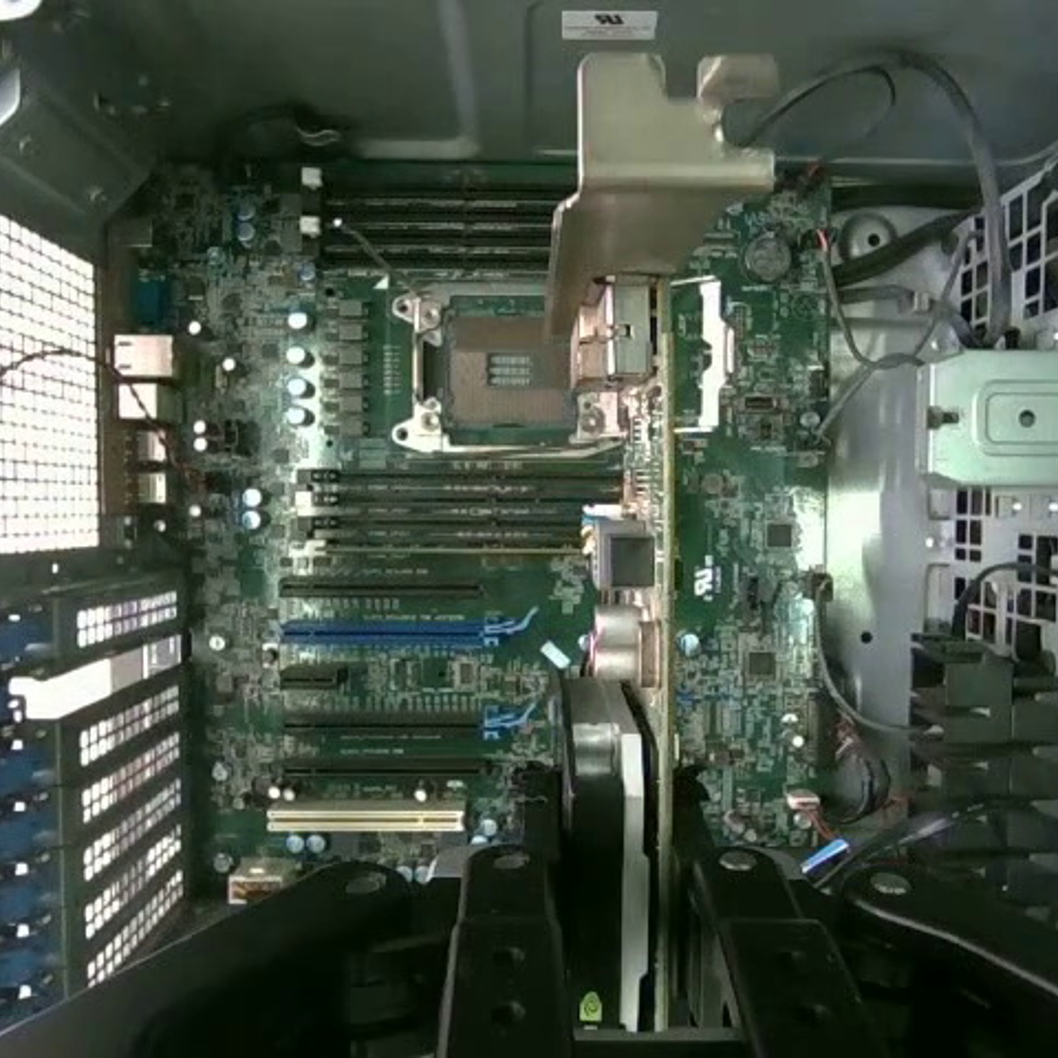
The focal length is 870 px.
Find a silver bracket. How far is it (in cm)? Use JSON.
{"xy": [1010, 417], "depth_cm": 31.0}
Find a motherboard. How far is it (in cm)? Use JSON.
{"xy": [433, 497], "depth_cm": 38.3}
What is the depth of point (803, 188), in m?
0.38
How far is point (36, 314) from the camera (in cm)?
30.0
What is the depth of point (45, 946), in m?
0.28
